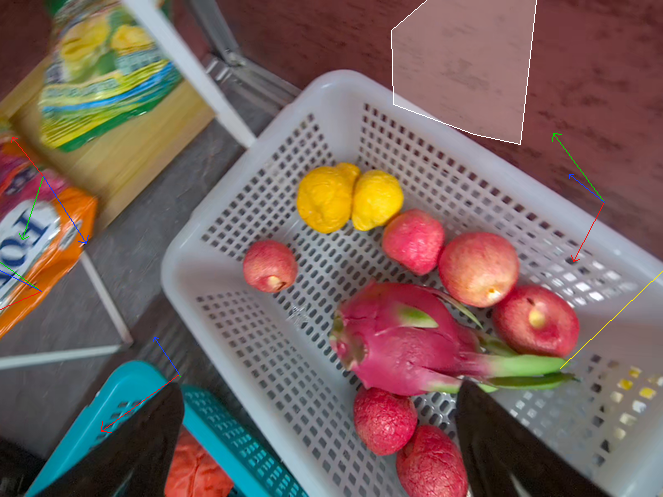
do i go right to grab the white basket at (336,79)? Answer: Yes
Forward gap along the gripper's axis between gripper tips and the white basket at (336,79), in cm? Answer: 24.1 cm
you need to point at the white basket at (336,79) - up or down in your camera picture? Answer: Up
